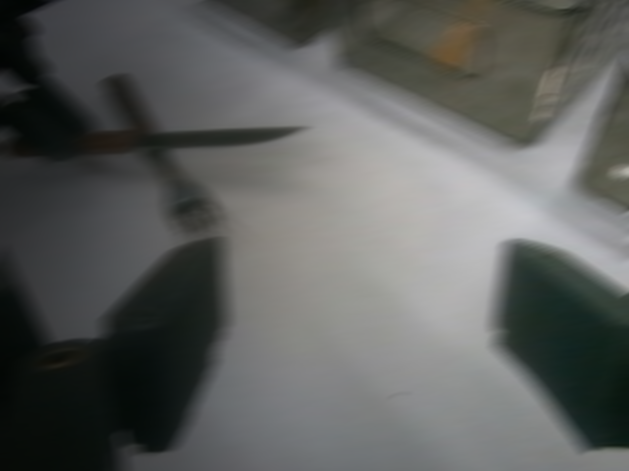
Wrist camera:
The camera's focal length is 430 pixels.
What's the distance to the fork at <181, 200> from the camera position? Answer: ~25.1 centimeters
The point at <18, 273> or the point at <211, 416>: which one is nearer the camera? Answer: the point at <211, 416>
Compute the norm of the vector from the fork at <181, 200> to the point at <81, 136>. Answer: ~8.2 centimeters
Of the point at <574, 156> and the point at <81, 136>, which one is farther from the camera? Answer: the point at <81, 136>
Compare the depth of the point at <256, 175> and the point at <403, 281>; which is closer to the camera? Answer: the point at <403, 281>
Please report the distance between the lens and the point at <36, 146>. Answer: ~25.6 centimeters
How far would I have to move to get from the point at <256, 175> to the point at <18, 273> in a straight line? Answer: ~14.7 centimeters
